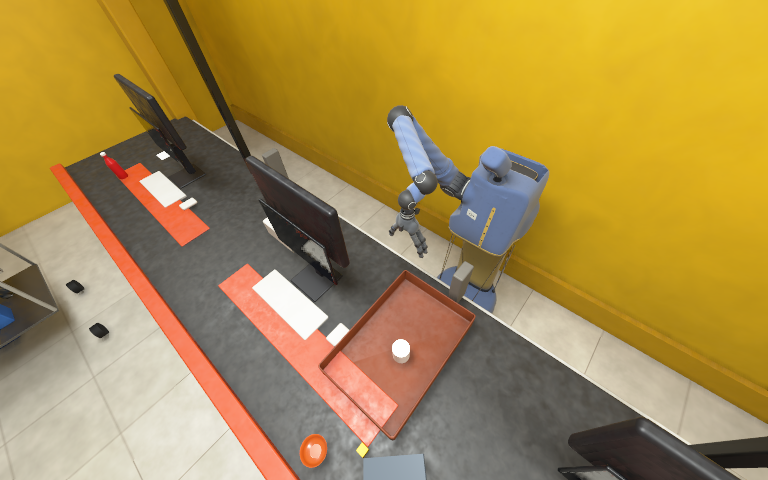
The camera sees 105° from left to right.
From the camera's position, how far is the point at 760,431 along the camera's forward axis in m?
2.000

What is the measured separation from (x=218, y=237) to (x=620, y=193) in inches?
104.60

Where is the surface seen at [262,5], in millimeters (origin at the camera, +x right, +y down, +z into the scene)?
(-1162, -2243, 2842)

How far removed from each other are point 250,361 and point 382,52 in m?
2.303

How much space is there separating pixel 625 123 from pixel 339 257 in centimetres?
163.1

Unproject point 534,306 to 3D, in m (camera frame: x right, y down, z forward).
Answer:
(1.335, 0.590, 2.635)

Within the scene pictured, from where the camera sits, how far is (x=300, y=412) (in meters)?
1.431

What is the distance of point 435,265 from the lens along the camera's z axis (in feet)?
9.698

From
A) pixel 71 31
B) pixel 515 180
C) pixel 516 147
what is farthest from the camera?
pixel 71 31

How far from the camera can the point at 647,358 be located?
2321 mm

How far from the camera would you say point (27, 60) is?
119.69 inches

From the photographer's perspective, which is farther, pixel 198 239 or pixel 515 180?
pixel 198 239

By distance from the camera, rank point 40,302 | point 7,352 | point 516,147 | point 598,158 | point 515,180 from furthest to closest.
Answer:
point 7,352, point 40,302, point 516,147, point 598,158, point 515,180

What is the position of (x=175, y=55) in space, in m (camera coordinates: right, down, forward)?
(-2.753, -2.436, 3.923)

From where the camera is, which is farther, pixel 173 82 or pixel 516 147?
pixel 173 82

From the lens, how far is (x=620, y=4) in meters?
1.298

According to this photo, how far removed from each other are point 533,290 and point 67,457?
3831 mm

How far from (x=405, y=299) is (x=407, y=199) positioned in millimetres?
827

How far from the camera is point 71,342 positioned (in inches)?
104.22

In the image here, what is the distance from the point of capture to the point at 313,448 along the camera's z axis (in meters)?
1.333

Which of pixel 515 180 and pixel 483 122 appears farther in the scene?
pixel 483 122

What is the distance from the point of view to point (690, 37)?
1226 mm

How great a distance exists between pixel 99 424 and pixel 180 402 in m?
0.581
